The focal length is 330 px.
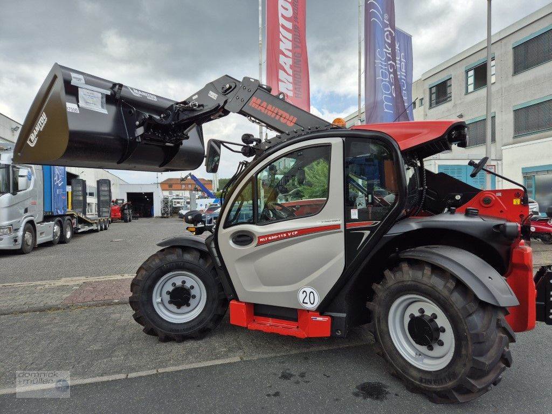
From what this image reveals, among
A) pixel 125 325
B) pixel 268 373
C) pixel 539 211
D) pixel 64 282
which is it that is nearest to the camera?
pixel 268 373

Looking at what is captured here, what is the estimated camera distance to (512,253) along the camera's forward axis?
2.92 metres

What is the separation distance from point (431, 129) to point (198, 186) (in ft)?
111

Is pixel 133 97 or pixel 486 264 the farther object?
pixel 133 97

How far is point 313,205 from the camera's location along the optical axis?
3084 mm

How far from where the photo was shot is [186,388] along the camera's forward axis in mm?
2793

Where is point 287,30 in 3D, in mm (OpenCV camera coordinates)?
(462, -7034, 13320)

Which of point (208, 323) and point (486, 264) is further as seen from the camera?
point (208, 323)

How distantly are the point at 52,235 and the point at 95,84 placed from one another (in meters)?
11.0

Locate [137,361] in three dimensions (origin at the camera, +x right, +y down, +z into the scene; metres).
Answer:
(-1.36, 1.52, 3.28)

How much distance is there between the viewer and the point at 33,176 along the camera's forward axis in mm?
11289

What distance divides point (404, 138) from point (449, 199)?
1632 millimetres

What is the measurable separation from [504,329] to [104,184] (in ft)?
80.8

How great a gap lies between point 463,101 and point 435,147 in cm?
2354

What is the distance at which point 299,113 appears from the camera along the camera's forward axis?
3.96 meters

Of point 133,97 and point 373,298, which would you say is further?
point 133,97

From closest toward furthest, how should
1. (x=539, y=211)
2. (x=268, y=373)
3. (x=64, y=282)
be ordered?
1. (x=268, y=373)
2. (x=64, y=282)
3. (x=539, y=211)

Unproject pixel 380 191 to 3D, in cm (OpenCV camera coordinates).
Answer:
(93, -14, 299)

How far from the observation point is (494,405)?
252 centimetres

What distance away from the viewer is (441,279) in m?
2.62

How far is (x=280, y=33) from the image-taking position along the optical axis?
521 inches

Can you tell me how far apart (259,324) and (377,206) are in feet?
5.45

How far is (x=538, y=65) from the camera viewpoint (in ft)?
60.0
